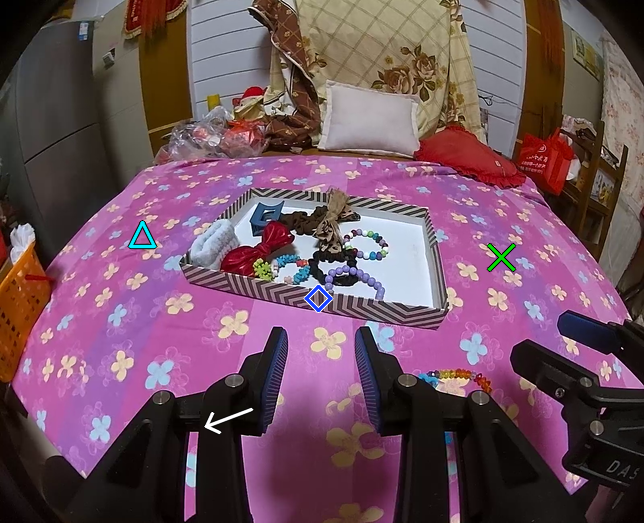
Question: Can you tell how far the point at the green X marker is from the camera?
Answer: 14.1in

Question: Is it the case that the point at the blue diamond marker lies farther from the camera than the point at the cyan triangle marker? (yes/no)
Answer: no

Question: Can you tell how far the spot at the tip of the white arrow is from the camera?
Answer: 2.1in

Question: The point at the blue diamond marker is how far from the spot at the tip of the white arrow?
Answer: 8.3in

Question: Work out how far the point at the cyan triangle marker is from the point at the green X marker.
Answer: 27.4in

